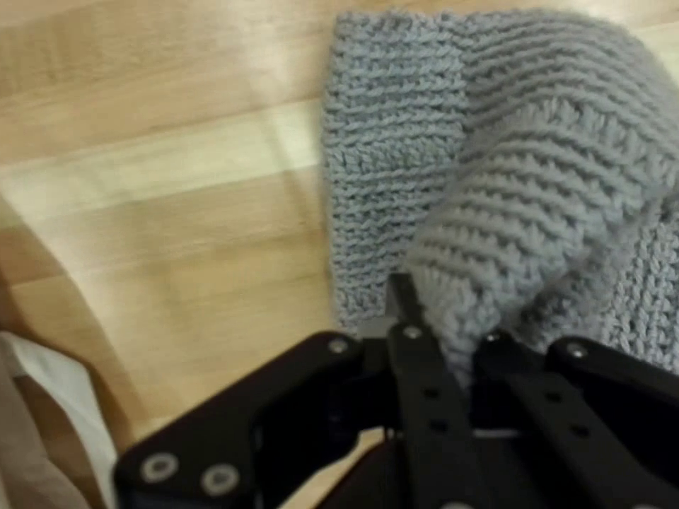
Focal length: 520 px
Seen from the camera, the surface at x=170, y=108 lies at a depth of 21.9 cm.
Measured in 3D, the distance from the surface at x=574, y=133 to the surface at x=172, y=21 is 16.1 cm.
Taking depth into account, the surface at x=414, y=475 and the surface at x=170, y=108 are 19.2 cm apart.
